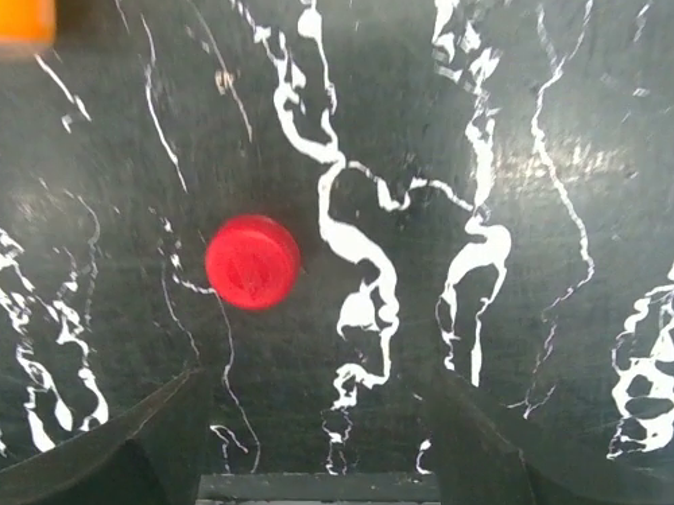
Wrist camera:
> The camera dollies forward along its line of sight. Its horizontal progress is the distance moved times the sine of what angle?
23°
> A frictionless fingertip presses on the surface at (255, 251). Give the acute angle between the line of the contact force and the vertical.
10°
